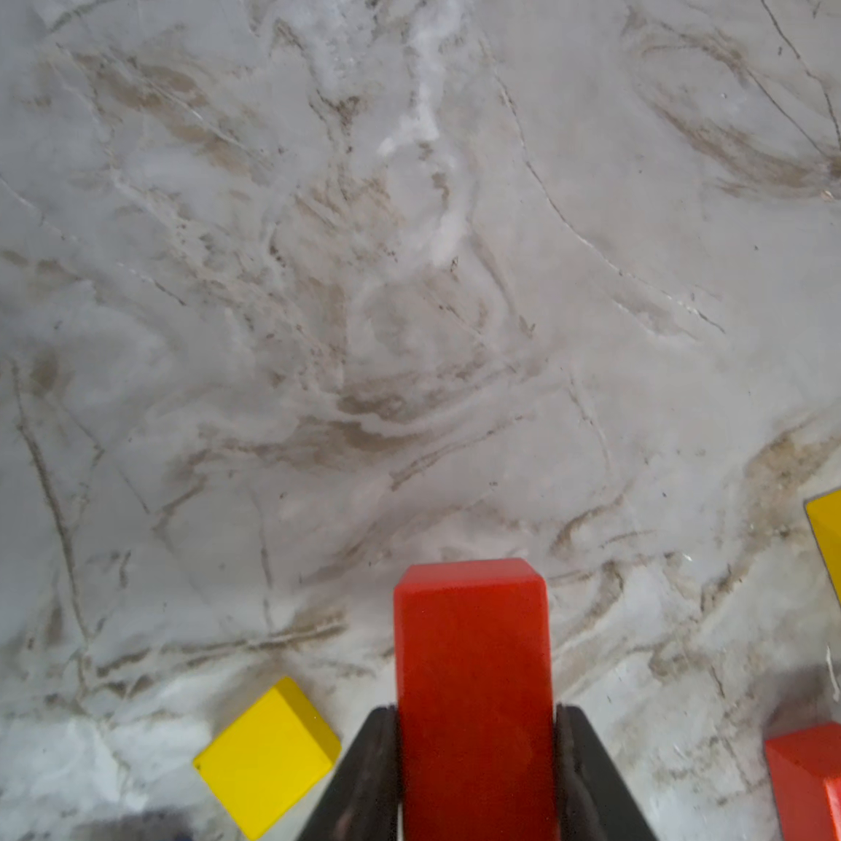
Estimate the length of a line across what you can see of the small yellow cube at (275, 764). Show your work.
Physical span ≈ 3.0 cm
Endpoints: (235, 720), (304, 796)
Span in pixels = √((304 - 235)² + (796 - 720)²) = 103 px
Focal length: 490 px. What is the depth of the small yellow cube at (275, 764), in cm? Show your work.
Distance from the camera = focal length × physical span / span in pixels = 490 × 3.0 / 103 = 14.3 cm
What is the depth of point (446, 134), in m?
0.195
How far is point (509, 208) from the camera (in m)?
0.194
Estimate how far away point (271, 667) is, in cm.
16.5
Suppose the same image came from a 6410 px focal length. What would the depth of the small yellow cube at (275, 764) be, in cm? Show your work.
Distance from the camera = focal length × physical span / span in pixels = 6410 × 3.0 / 103 = 186.7 cm
